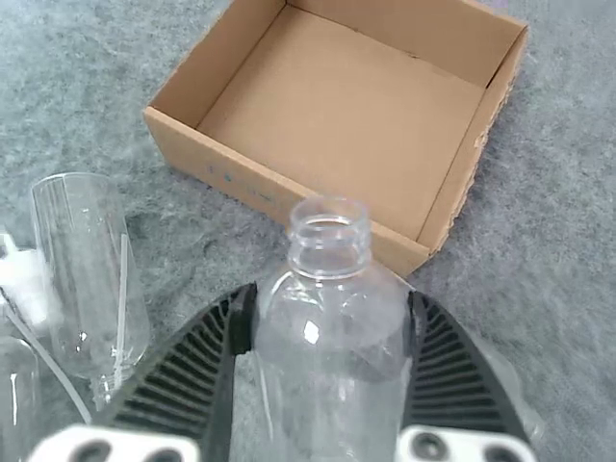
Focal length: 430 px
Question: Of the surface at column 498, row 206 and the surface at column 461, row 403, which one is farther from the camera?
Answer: The surface at column 498, row 206, by depth.

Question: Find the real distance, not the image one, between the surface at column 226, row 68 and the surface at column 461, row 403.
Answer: I get 25.3 cm.

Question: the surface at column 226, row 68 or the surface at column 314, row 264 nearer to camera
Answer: The surface at column 314, row 264, it seems.

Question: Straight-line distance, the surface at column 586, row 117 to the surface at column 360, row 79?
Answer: They're about 15.7 cm apart.

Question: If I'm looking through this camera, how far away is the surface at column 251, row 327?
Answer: The depth is 13.0 cm.

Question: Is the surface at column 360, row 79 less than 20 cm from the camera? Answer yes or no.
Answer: no

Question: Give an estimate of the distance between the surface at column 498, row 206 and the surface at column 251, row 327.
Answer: Close to 19.5 cm.

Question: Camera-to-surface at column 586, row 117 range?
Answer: Around 29.8 cm.

